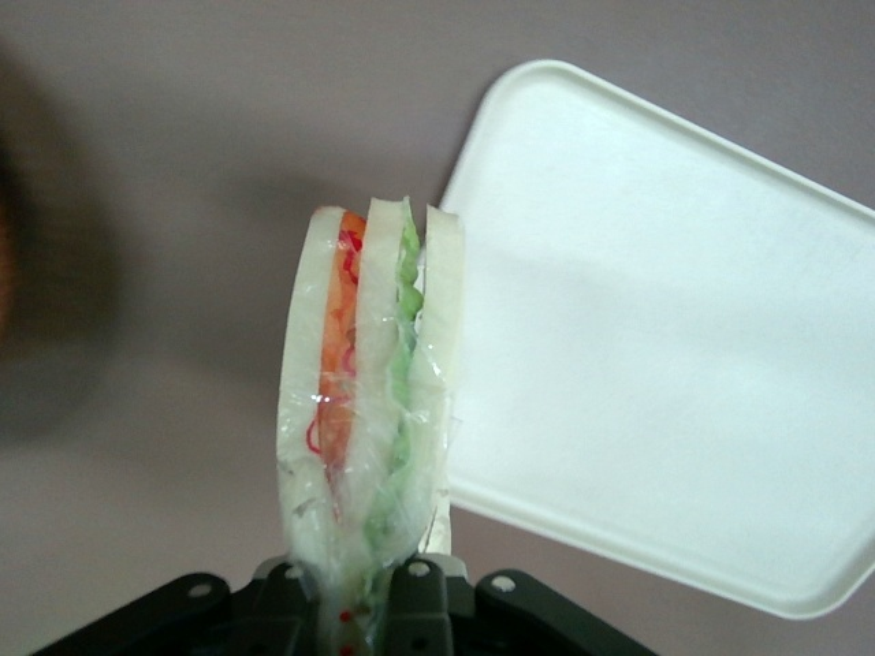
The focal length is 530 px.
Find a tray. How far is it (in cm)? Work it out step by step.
Pixel: (666, 409)
Endpoints: (600, 553), (738, 147)
Apparent size = sqrt((738 - 600)^2 + (553 - 147)^2) = 429 px
Actual size: about 27.8 cm
Depth = focal length * actual size / apparent size = 530 * 27.8 / 429 = 34.3 cm
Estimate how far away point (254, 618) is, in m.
0.096
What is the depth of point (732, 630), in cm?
40.5
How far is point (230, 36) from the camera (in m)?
0.269
